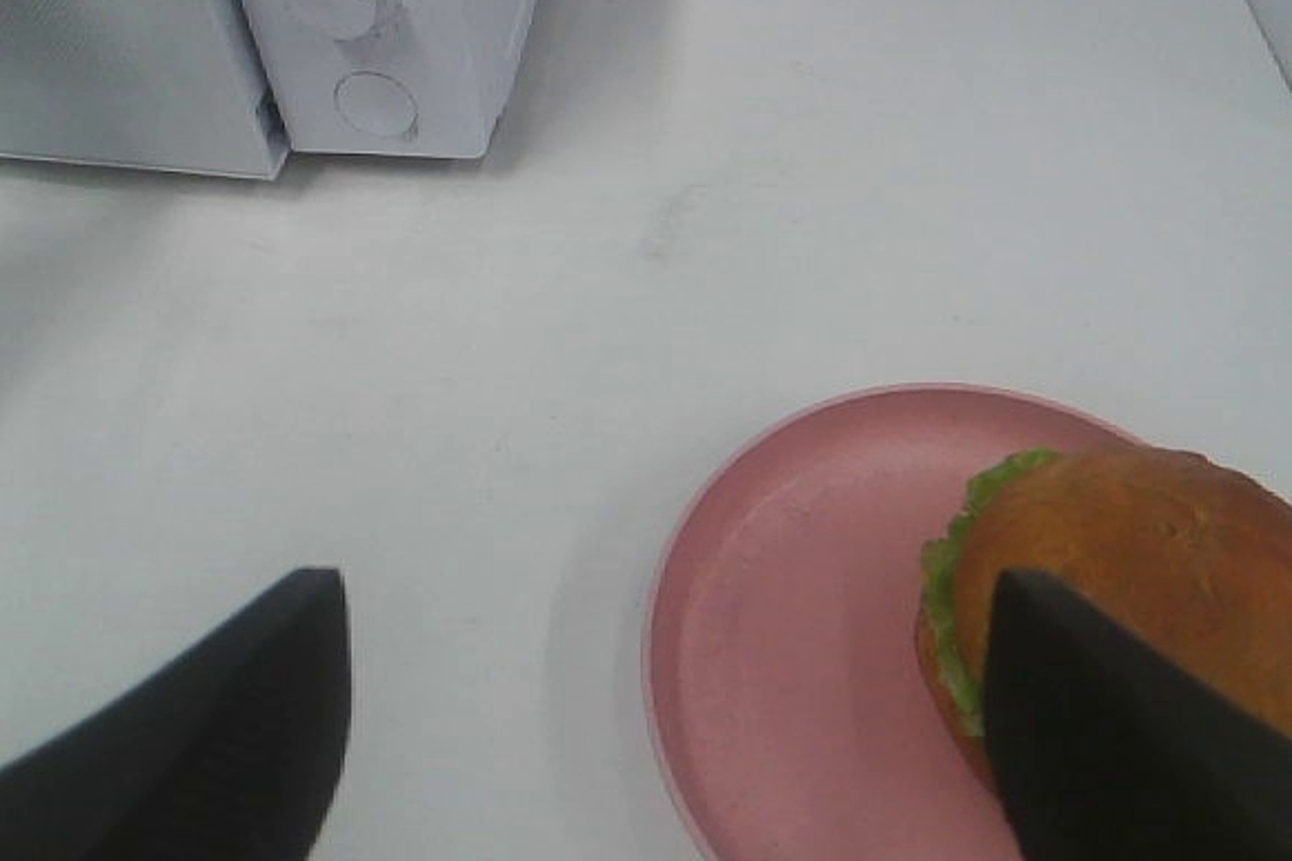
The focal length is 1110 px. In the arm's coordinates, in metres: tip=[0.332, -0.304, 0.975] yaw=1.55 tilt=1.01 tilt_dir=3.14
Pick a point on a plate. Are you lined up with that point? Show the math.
Plate: pixel (783, 644)
Where the gripper would land, going straight down: below the picture
Gap right in the picture ≈ 0.039 m
Gap up in the picture ≈ 0.098 m
Picture right, in the arm's axes = (cos(yaw), sin(yaw)) = (cos(1.55), sin(1.55)) = (0.021, 1.000)
Picture up, in the arm's axes = (-sin(yaw), cos(yaw)) = (-1.000, 0.021)
Move = gap right × picture right + gap up × picture up = 0.039 × (0.021, 1.000) + 0.098 × (-1.000, 0.021) = (-0.097, 0.041) m
Target = tip + move = (0.332, -0.304) + (-0.097, 0.041) = (0.235, -0.263) m
Distance to move = √((-0.097)² + 0.041²) = 0.105 m
Lined up (within 0.02 m)? 0.105 ≥ 0.02, so no
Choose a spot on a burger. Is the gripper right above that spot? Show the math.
Burger: pixel (1150, 601)
Where the gripper would land, going straight down: below the picture
Gap right in the picture ≈ 0.121 m
Gap up in the picture ≈ 0.071 m
Picture right, in the arm's axes = (cos(yaw), sin(yaw)) = (cos(1.55), sin(1.55)) = (0.021, 1.000)
Picture up, in the arm's axes = (-sin(yaw), cos(yaw)) = (-1.000, 0.021)
Move = gap right × picture right + gap up × picture up = 0.121 × (0.021, 1.000) + 0.071 × (-1.000, 0.021) = (-0.068, 0.122) m
Target = tip + move = (0.332, -0.304) + (-0.068, 0.122) = (0.264, -0.182) m
Distance to move = √((-0.068)² + 0.122²) = 0.140 m
Lined up (within 0.02 m)? 0.140 ≥ 0.02, so no
